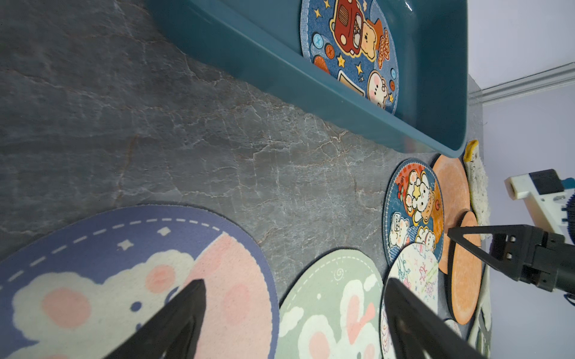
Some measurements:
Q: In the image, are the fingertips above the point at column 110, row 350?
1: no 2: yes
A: 2
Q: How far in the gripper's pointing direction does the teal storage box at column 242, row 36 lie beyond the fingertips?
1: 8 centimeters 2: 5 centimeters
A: 2
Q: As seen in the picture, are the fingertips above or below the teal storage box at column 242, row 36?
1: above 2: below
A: 2
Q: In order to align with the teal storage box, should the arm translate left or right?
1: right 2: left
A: 2
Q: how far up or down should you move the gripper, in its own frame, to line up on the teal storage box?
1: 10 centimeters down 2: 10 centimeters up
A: 2
